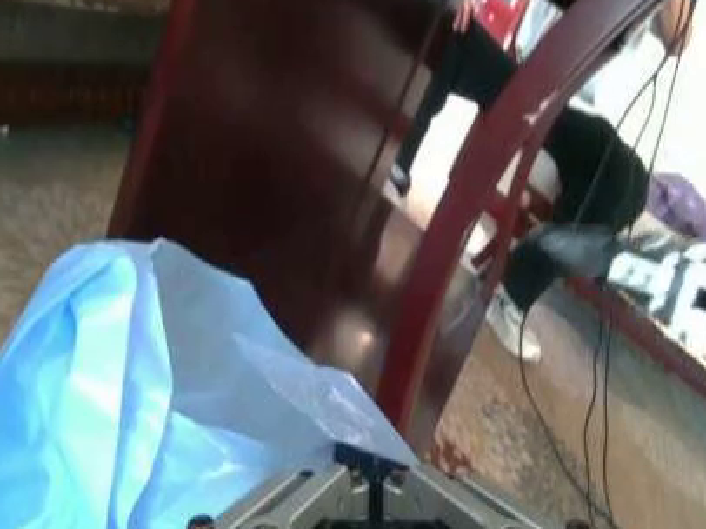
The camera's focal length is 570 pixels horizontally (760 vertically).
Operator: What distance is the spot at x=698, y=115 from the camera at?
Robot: around 2.51 metres
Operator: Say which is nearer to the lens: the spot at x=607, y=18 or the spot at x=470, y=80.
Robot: the spot at x=607, y=18
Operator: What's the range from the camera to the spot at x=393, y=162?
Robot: around 1.76 metres
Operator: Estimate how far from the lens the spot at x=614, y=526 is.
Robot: around 1.31 metres
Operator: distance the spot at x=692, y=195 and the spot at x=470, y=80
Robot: around 1.06 metres
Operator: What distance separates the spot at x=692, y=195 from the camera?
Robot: around 2.30 metres
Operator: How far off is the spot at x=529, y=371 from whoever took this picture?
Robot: around 1.68 metres
